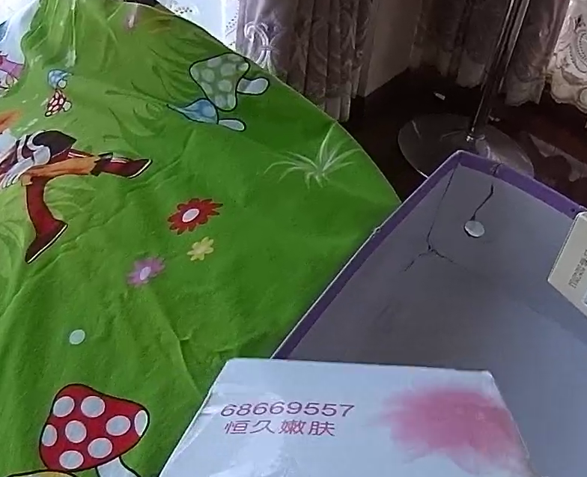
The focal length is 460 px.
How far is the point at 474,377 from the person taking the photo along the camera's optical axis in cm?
12.6

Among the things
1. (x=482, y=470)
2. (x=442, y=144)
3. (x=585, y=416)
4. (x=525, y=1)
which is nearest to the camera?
(x=482, y=470)

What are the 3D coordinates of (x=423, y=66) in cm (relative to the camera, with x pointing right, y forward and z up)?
(45.0, 158.6, 65.8)

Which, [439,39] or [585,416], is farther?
[439,39]

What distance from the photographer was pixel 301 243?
0.923ft

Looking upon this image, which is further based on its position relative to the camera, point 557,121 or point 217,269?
point 557,121

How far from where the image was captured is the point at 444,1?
1384 mm

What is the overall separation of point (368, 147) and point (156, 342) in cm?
119.2

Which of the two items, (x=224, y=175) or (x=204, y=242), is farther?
(x=224, y=175)

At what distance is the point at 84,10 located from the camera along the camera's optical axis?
393 millimetres

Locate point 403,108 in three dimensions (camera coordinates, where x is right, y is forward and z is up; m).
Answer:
(0.360, 1.529, 0.463)

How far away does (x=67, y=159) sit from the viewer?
0.356 metres

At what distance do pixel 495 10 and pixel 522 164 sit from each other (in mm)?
531

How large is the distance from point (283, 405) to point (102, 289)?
0.185 meters

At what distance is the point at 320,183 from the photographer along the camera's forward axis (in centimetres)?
31.3

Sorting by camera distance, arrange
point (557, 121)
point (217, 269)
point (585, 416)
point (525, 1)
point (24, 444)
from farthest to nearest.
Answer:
point (557, 121) → point (525, 1) → point (585, 416) → point (217, 269) → point (24, 444)

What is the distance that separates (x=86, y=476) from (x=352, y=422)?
0.157 metres

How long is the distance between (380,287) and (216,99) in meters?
0.200

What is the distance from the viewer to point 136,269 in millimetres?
270

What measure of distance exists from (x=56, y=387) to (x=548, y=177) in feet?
5.255

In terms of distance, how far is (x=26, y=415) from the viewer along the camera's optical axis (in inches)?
8.13

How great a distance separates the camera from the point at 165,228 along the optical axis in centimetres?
29.4

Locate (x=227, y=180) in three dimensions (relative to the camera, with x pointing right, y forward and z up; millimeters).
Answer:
(-46, 319, 41)
